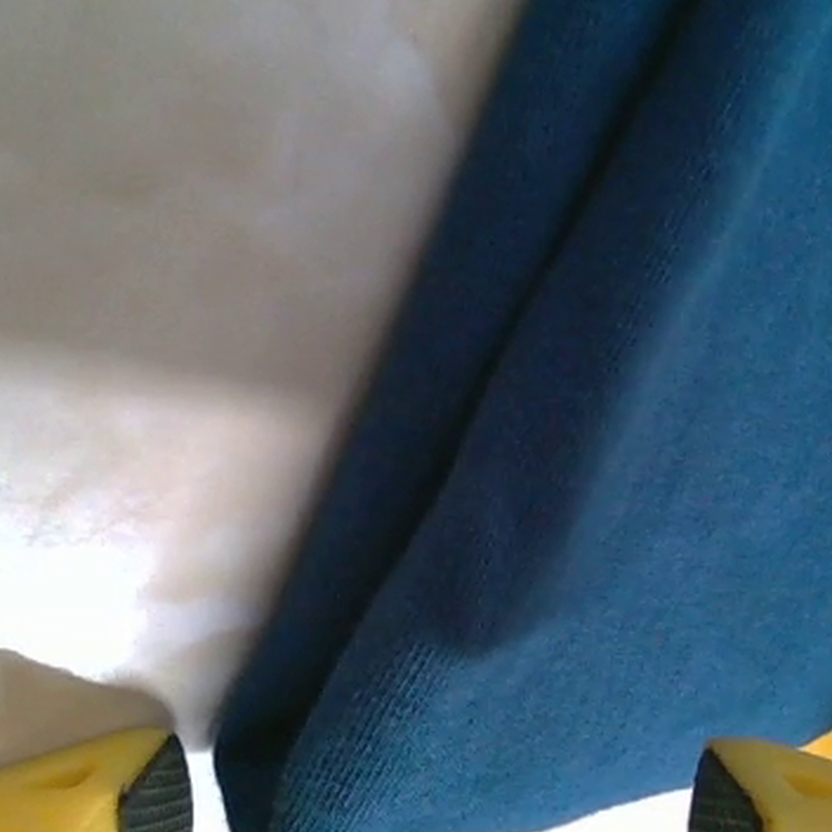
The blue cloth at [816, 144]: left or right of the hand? The lateral correction needed for the blue cloth at [816, 144] is to the right.
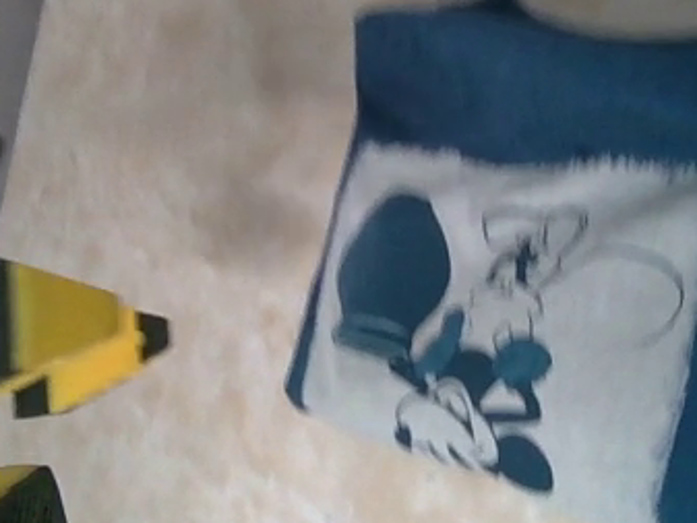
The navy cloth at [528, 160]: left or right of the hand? The lateral correction needed for the navy cloth at [528, 160] is to the right.
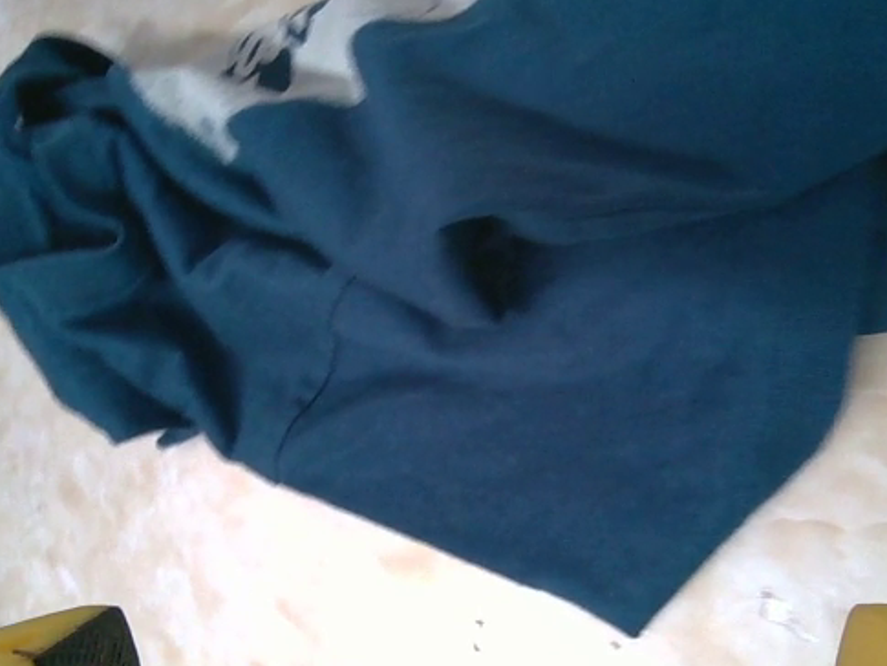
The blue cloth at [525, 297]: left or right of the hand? The lateral correction needed for the blue cloth at [525, 297] is to the right.
